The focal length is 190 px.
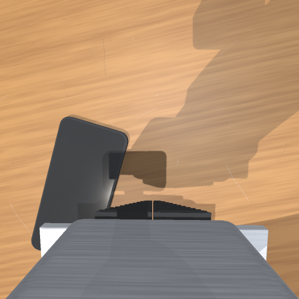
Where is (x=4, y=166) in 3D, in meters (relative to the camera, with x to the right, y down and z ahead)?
(-0.154, 0.018, 0.200)

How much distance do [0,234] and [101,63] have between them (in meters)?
0.212

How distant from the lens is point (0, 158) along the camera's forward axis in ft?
0.654

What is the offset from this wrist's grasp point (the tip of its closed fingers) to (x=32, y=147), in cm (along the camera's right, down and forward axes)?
(-12.4, -5.1, 4.6)

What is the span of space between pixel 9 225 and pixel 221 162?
9.22 inches

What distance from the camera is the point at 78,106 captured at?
0.622 ft

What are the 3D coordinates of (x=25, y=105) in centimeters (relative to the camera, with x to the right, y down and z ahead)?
(-12.6, -4.5, 19.3)

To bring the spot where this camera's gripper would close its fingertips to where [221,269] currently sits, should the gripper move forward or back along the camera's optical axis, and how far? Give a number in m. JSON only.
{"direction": "back", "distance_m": 0.087}

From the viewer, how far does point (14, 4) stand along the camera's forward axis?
185 mm

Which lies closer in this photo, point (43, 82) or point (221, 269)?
point (221, 269)

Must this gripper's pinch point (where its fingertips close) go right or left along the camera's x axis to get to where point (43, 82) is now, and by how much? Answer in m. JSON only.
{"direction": "left", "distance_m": 0.109}

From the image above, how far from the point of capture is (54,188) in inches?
7.46

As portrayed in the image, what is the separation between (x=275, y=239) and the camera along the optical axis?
18.8 centimetres

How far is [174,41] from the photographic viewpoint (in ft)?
0.587

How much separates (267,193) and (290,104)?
8.7cm

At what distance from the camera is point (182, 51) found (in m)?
0.179

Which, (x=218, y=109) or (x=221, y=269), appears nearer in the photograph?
(x=221, y=269)

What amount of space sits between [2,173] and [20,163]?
2.4cm

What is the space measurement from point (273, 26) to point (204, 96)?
0.284 feet

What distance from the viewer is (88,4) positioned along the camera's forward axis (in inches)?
7.12

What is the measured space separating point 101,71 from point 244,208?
19.5 centimetres

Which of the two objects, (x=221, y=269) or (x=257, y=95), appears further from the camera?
(x=257, y=95)

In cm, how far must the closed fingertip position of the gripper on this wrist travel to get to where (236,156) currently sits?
9.8

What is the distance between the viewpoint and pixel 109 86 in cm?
18.6

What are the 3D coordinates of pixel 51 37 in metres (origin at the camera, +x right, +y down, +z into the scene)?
(-0.097, -0.110, 0.186)
